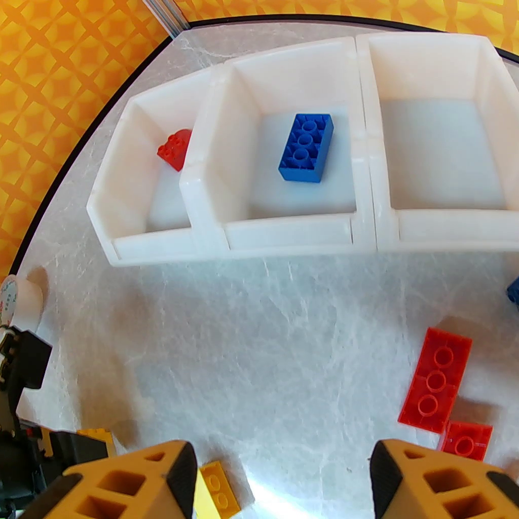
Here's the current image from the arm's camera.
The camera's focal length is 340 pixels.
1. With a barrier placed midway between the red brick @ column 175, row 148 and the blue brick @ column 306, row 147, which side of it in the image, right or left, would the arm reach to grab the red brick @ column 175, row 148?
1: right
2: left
2
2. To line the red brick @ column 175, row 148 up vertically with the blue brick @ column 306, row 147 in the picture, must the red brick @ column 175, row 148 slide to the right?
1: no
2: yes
2
